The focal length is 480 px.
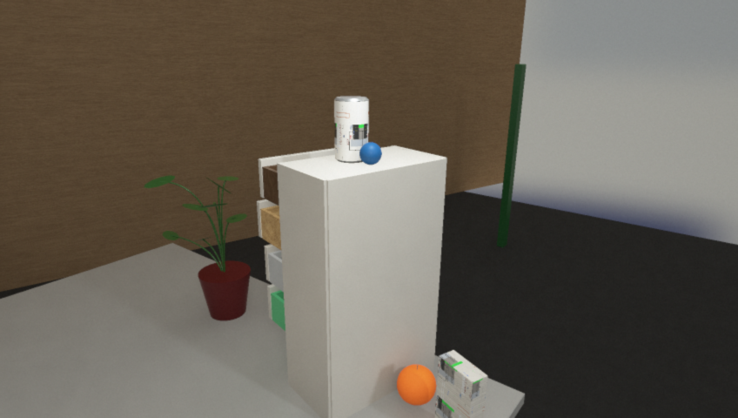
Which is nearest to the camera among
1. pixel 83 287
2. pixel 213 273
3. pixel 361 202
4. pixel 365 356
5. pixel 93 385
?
pixel 361 202

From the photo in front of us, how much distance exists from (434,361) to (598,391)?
168.1 cm

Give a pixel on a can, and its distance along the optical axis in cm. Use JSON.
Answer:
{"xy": [350, 127], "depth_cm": 90.2}

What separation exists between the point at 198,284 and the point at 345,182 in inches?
36.08

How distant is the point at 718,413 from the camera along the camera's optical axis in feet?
7.439

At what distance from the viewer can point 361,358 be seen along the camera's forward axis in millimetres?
967

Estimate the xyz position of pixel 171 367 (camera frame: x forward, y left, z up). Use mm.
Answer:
(1132, 467, -376)

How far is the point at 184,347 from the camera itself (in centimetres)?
120.8

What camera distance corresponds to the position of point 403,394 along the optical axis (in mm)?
998

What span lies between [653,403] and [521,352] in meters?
0.659

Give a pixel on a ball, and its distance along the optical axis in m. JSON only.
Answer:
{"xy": [370, 153], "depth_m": 0.889}

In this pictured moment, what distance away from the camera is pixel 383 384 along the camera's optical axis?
1032mm

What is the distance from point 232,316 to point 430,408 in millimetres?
614

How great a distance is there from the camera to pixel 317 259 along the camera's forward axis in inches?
34.24

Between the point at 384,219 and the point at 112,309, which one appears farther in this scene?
the point at 112,309

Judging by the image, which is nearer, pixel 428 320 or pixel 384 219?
pixel 384 219

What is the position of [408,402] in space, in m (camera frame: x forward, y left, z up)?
(1.002, -0.083, -0.406)

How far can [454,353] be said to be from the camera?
0.908 m

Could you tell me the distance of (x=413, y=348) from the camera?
106.9 cm
